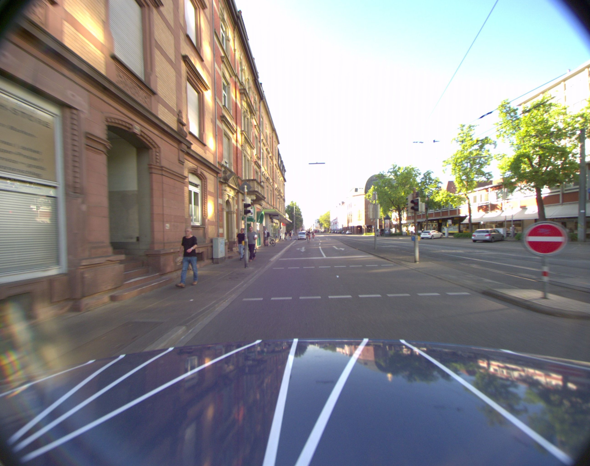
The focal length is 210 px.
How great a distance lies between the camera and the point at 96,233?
439cm

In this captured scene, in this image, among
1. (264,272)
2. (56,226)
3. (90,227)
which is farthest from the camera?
(264,272)

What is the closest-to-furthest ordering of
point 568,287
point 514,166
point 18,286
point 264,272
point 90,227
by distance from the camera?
point 18,286
point 90,227
point 568,287
point 264,272
point 514,166

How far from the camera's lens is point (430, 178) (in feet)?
135

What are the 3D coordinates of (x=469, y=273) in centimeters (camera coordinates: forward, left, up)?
(748, -625, -139)

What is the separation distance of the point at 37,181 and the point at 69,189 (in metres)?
0.38

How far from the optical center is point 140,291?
531 cm

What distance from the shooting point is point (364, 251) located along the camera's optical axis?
15824 mm

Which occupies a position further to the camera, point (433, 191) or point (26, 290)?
point (433, 191)

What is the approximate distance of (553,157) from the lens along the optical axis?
18.4m

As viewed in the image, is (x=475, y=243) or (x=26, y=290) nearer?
(x=26, y=290)

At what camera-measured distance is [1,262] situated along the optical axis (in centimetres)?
321

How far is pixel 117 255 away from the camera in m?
6.08

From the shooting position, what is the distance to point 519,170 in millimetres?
20714

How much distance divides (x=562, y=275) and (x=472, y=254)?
596 centimetres

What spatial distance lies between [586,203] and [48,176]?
1532 inches

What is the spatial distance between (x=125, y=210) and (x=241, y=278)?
422cm

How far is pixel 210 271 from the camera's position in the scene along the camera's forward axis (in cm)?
901

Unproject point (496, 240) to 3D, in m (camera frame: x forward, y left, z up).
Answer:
(23.64, -22.90, -0.63)

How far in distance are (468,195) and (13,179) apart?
4898cm

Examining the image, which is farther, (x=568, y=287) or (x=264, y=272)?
(x=264, y=272)

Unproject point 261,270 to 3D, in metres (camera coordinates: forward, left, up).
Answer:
(9.56, 1.61, -1.61)

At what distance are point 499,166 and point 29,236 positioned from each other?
38.6 metres
